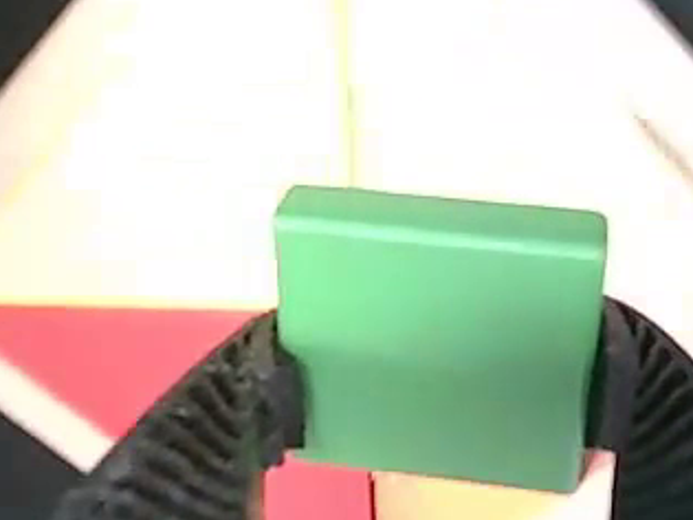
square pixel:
(x=441, y=336)
